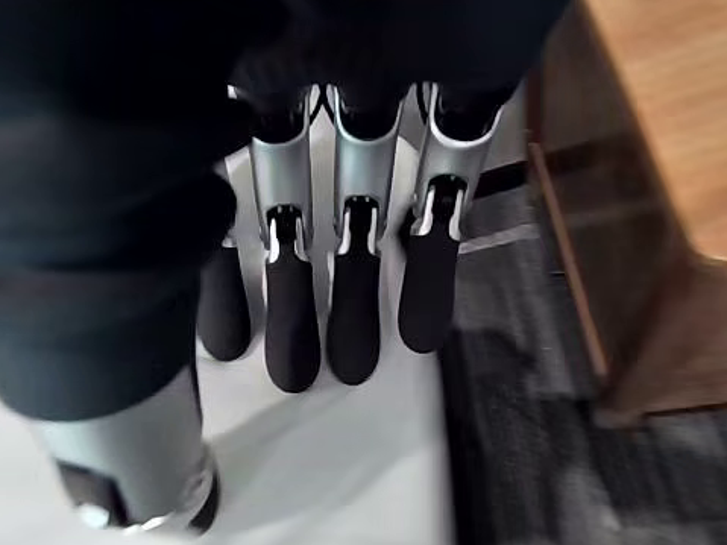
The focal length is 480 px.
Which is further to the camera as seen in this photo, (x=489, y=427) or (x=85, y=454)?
(x=489, y=427)

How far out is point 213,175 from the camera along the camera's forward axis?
6.4 centimetres

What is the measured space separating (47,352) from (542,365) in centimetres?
69.6

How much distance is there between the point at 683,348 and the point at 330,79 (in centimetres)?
41.9

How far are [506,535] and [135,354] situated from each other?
2.181 ft

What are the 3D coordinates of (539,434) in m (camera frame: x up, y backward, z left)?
(-0.217, -0.646, -0.233)

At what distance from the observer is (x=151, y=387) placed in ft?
0.240

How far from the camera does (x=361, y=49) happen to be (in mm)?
65

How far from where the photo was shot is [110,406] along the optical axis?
71 millimetres

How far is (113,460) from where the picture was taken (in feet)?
0.254

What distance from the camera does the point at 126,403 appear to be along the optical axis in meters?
0.072

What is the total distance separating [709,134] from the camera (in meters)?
0.300

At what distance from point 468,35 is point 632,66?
1.054 feet

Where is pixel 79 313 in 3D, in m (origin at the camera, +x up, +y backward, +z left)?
(-0.005, -0.058, 0.036)

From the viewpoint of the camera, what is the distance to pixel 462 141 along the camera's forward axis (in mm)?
113

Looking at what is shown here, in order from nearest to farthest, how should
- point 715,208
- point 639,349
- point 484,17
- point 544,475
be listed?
point 484,17 < point 715,208 < point 639,349 < point 544,475

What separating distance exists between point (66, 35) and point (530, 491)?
69.6 cm

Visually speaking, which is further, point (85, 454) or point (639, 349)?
point (639, 349)

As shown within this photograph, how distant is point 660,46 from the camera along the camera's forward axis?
1.080ft

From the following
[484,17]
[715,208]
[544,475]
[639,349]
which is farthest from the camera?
[544,475]

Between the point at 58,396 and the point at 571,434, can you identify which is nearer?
the point at 58,396

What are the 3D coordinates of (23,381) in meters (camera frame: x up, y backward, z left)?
(-0.016, -0.064, 0.049)
